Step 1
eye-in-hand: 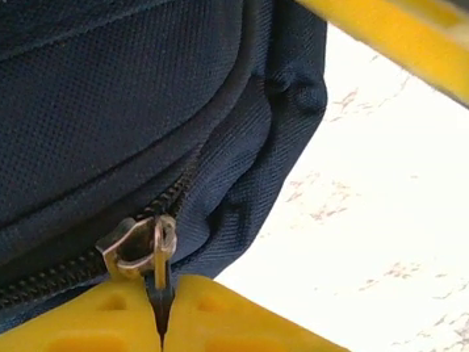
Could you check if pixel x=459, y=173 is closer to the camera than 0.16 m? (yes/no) No
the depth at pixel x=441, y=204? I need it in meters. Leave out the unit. 0.336
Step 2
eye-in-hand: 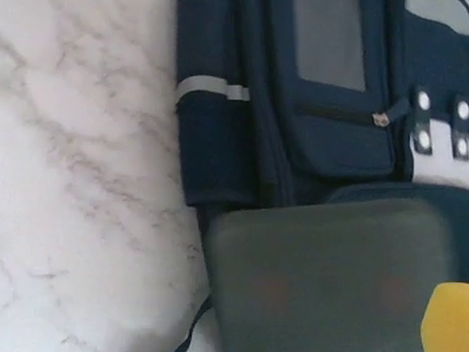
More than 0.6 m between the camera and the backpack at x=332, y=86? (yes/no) No
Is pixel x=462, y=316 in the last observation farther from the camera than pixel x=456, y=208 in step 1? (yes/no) No
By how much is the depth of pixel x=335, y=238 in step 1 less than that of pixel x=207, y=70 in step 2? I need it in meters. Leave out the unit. 0.063
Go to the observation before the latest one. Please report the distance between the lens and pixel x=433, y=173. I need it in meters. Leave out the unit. 0.327
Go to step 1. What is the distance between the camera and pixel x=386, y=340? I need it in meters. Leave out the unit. 0.331
